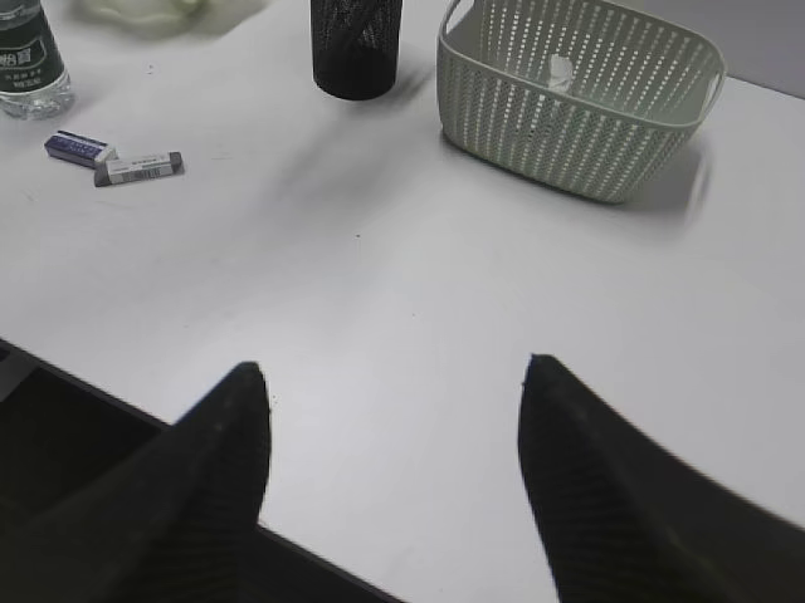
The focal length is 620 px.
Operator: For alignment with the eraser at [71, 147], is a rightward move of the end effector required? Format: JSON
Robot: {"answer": false}
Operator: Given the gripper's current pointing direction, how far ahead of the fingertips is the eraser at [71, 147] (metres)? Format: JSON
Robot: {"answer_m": 0.365}
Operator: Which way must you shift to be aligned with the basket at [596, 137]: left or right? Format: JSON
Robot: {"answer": "right"}
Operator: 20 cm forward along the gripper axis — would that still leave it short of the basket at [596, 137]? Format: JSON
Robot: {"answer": true}
